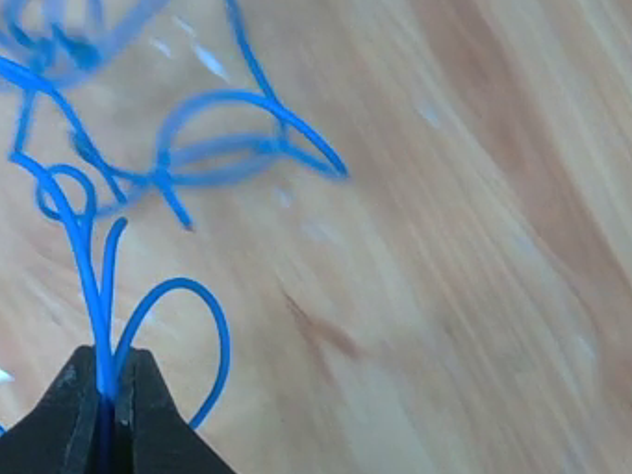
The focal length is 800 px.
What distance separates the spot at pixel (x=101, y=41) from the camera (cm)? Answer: About 19.6 cm.
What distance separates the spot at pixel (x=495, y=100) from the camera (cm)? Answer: About 20.4 cm.
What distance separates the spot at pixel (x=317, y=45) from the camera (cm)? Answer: About 20.0 cm.
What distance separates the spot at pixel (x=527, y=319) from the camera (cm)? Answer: About 20.9 cm.
